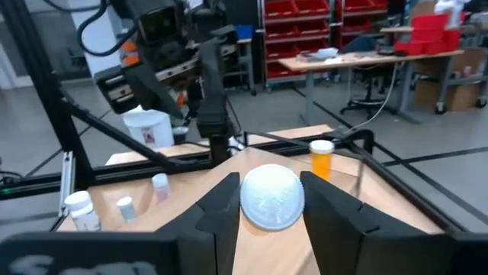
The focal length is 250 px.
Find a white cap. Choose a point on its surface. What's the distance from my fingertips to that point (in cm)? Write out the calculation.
Where the fingertips would meet: pixel (268, 180), depth: about 10.9 cm
White cap: pixel (322, 147), depth: about 29.7 cm
Forward = object depth - fingertip depth = 29.7 - 10.9 = 18.8 cm
Right of the fingertips: about 8.4 cm
Down from the fingertips: about -0.8 cm
Distance = sqrt(forward^2 + right^2 + down^2) = sqrt(18.8^2 + 8.4^2 + (-0.8)^2) = 20.6 cm
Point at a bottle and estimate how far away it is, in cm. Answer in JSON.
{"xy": [78, 202], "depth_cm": 45.4}
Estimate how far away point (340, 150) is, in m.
0.709
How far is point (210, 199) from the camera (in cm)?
7.6
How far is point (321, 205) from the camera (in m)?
0.080
